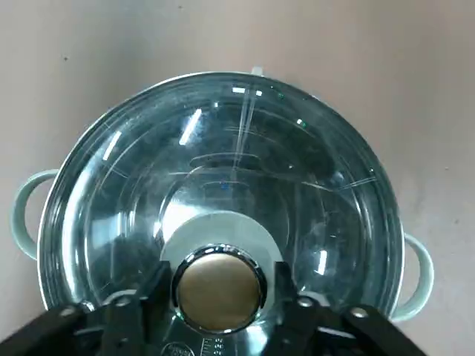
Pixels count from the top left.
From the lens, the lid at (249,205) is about 213 millimetres away.
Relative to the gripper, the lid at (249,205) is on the right.
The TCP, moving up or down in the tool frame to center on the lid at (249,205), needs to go 26 millimetres up.
